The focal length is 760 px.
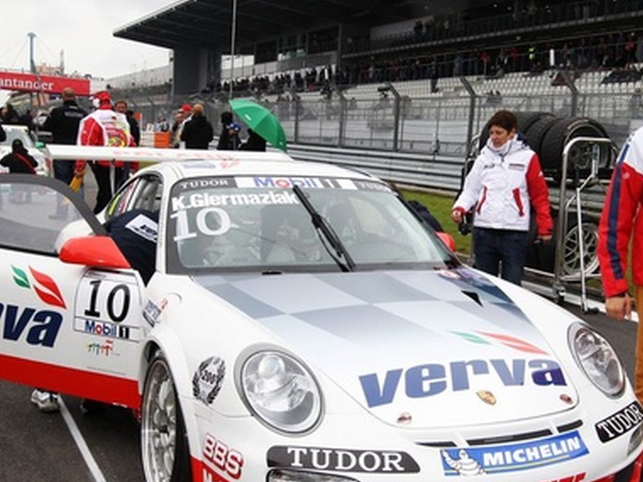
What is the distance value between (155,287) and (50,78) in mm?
68048

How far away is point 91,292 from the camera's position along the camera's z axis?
3.46 meters

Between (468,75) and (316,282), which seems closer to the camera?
(316,282)

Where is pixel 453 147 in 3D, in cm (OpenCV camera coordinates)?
(299, -212, 1698)

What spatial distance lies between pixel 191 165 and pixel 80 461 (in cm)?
151

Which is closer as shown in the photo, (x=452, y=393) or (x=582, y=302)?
(x=452, y=393)

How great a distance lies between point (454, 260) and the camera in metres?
3.71

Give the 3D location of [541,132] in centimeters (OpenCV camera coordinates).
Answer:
(224, -111, 753)

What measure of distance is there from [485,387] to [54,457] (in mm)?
2160

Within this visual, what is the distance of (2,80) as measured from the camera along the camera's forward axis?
6630 cm

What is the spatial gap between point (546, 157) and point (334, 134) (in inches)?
555

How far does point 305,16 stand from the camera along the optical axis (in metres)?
45.3

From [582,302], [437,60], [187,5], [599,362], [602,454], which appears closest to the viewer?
[602,454]

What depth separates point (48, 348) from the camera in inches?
140

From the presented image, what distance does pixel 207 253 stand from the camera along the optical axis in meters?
3.36

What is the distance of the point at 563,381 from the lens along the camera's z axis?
2.51m

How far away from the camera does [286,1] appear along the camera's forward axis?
41192 mm

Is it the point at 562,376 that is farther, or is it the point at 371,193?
the point at 371,193

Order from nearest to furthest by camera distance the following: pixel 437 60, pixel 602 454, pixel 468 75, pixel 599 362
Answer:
1. pixel 602 454
2. pixel 599 362
3. pixel 468 75
4. pixel 437 60

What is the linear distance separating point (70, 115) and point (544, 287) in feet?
25.4

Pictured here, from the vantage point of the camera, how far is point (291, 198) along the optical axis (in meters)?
3.67

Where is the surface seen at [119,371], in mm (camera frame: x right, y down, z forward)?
(-870, 568, 3371)

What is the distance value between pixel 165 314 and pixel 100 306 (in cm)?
55
